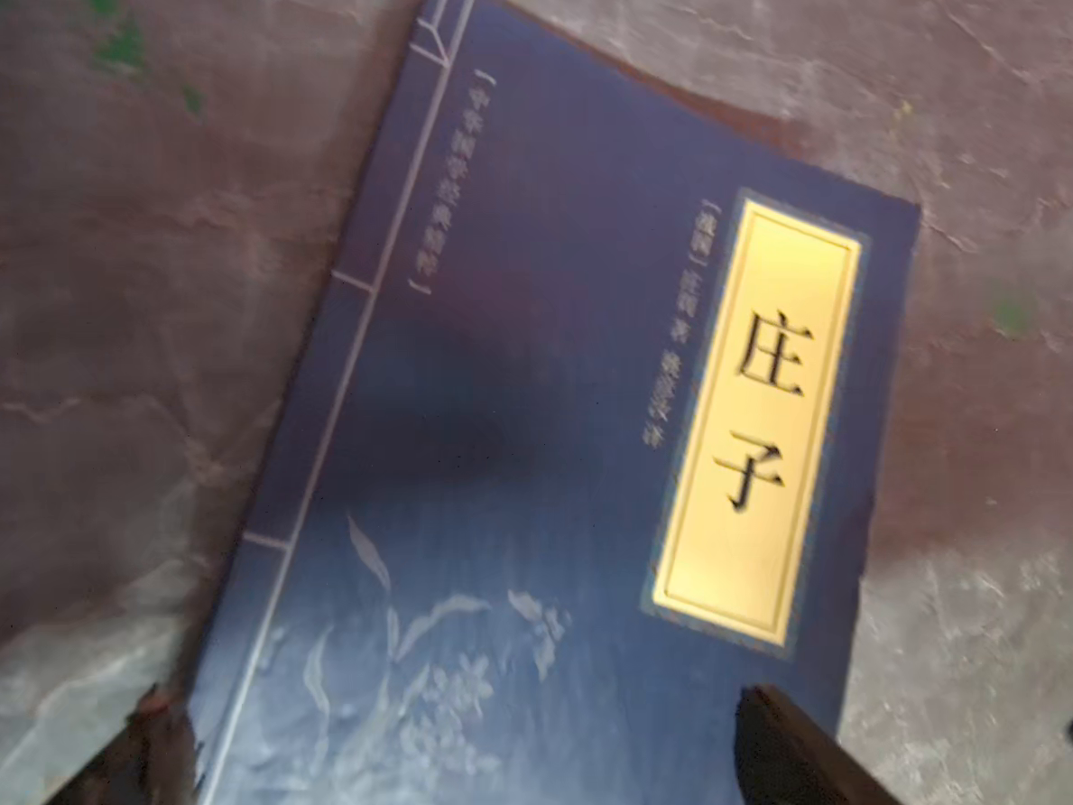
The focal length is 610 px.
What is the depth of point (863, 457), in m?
0.14
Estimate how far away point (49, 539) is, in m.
0.11
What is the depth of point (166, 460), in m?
0.12
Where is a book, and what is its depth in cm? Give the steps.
Position in the image: (559, 516)
Opposite edges: (274, 434), (852, 630)
Size in the image = sqrt((852 - 274)^2 + (630 - 434)^2) = 610 px
Actual size: about 13.2 cm
Depth = focal length * actual size / size in the image = 610 * 13.2 / 610 = 13.2 cm
